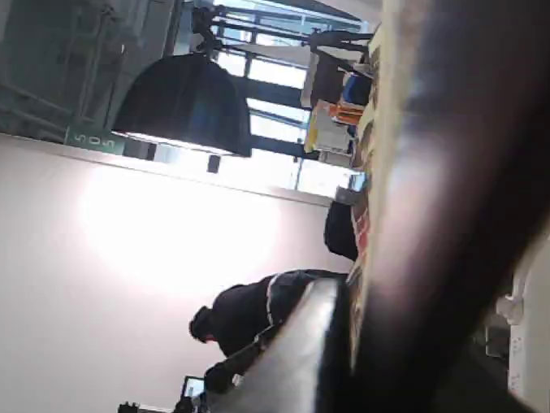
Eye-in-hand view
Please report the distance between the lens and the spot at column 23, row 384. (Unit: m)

4.38 metres

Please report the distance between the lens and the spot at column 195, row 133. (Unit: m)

3.85 metres

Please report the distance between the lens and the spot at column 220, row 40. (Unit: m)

4.44 metres

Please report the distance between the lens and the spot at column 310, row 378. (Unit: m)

0.09 metres

